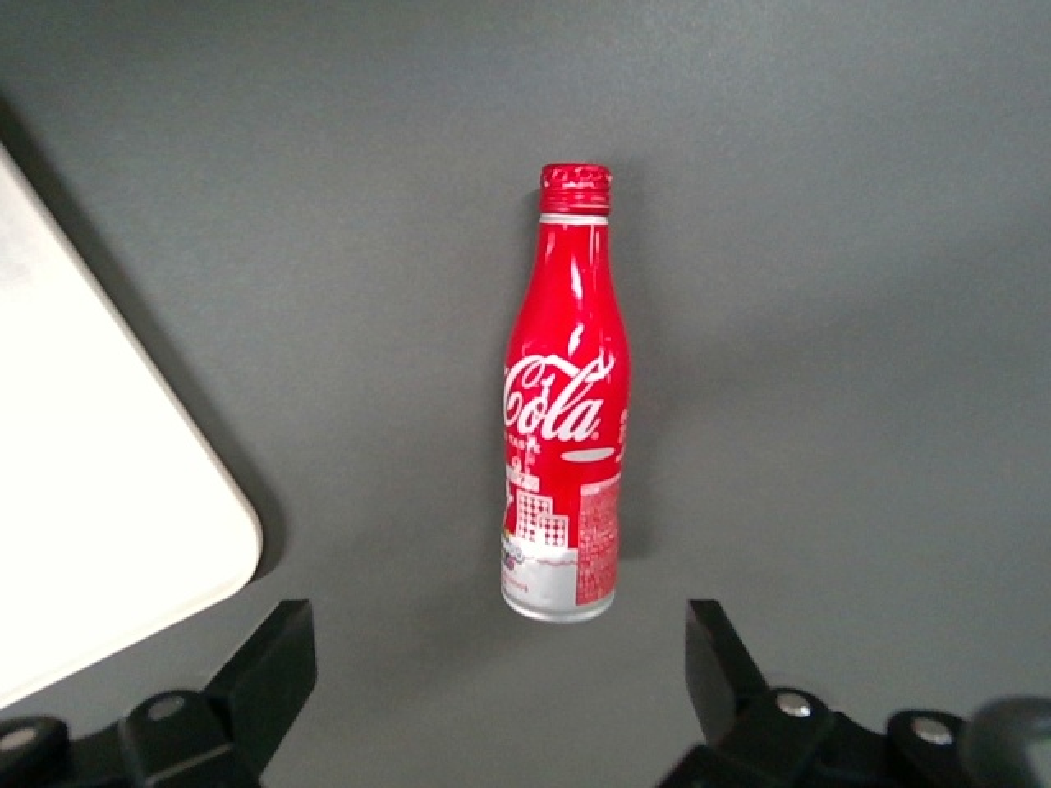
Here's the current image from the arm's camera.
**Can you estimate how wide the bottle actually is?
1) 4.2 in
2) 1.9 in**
2)

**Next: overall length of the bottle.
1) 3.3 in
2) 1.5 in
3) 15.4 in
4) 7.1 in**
4)

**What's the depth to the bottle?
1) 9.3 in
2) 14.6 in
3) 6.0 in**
1)

